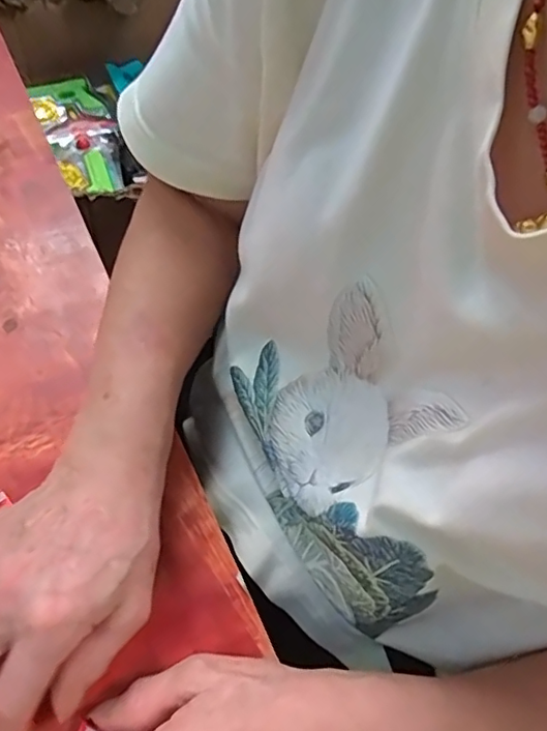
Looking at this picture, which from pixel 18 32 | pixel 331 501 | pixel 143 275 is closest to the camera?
pixel 331 501

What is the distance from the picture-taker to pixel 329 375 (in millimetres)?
295

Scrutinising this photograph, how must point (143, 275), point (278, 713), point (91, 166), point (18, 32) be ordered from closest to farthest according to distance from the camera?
point (278, 713) < point (143, 275) < point (91, 166) < point (18, 32)

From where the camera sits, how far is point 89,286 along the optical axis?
40.2cm

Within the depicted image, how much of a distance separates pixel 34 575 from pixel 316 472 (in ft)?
0.459

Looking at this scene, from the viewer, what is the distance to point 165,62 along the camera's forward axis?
1.037 ft

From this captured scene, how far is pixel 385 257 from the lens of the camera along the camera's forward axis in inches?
9.26

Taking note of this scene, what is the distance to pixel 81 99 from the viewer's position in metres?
0.830

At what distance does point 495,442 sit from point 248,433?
17.0cm

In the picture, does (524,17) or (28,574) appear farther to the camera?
(28,574)

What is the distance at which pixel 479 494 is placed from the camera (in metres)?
0.214

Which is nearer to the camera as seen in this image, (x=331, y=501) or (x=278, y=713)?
(x=278, y=713)

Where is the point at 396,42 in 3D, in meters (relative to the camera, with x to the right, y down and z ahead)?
(0.042, -0.110, 0.208)

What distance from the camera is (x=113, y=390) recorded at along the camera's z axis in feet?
0.989

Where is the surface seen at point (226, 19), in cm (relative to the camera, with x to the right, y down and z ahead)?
(-2.1, -14.9, 26.0)

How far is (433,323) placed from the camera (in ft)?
0.761

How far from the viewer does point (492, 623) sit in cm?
30.8

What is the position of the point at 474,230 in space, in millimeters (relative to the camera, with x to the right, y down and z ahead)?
(68, -46, 205)

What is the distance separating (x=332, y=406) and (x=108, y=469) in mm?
115

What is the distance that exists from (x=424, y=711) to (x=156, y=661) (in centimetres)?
13.0

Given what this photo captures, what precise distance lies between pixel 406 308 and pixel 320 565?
160 mm

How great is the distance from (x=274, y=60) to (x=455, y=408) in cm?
16.1

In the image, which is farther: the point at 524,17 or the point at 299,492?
the point at 299,492
